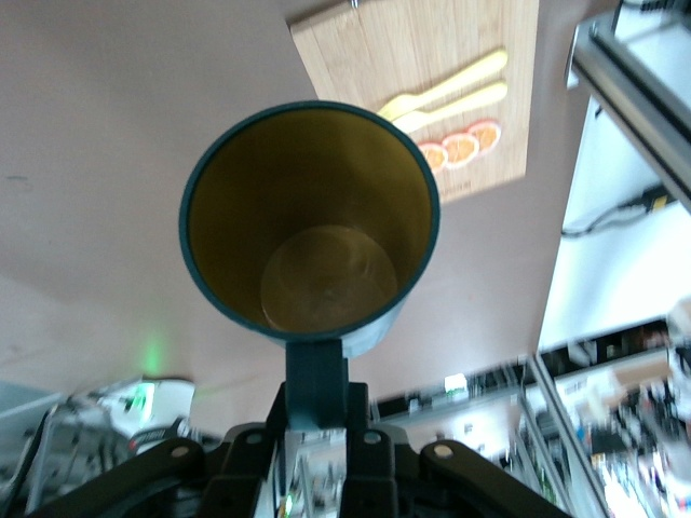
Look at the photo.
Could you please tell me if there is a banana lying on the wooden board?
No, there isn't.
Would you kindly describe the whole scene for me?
A dark gripper is at the bottom of the view, with a mug that has a dark rim and a yellowish-brown inside right in front of it. Beyond it, a wooden board with two pale yellow utensils and three orange citrus-like slices rests on a plain, light surface. Metal frames, cables and a cluttered room can be seen around the edges.
What is the Euclidean distance between the cup near (312, 217) and the spot at (571, 17), in meters? A rough figure will do. Just the number.
0.42
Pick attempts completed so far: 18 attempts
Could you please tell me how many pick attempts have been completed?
18 attempts
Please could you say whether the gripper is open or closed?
The gripper looks closed around the mug's handle.
